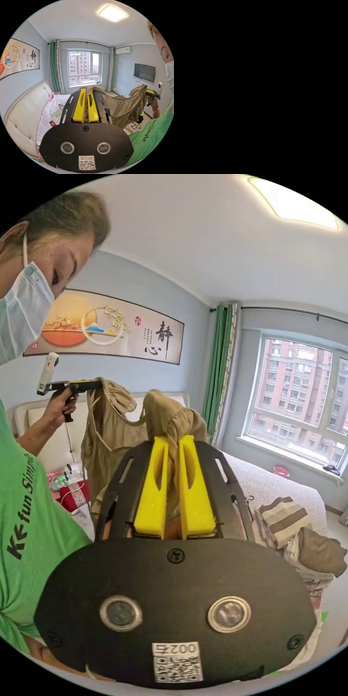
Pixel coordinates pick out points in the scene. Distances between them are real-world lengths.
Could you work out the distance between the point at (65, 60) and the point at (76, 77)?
1.02 m

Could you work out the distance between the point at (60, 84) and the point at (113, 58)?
3.01 m

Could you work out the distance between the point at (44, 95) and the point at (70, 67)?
1.70 m

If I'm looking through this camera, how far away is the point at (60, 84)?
2.02 m

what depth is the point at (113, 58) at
2.35 m

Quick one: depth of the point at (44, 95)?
1.04 m

